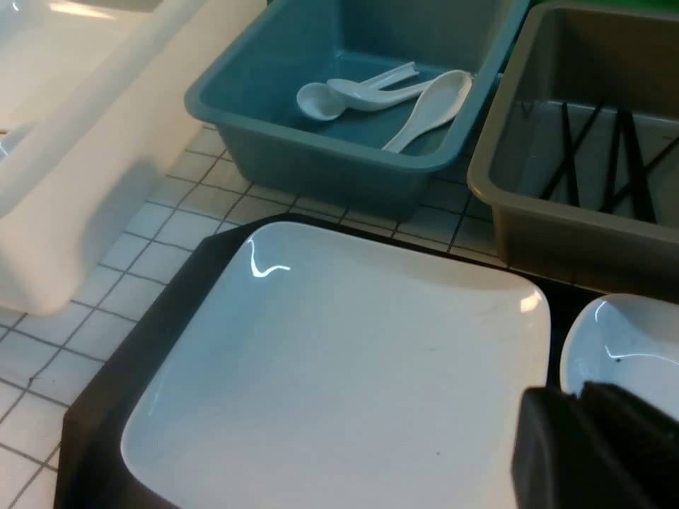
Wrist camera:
Nearer to camera: pixel column 34, row 54, or pixel column 337, row 278?
pixel column 337, row 278
For this image, determine the depth of pixel column 617, row 479.
8.5 cm
the depth at pixel column 124, row 222?
55.1 cm
quick check: pixel column 260, row 297 or pixel column 375, row 133 closer to cam?
pixel column 260, row 297
What distance is pixel column 64, row 454 from the camera at?
39.1 cm
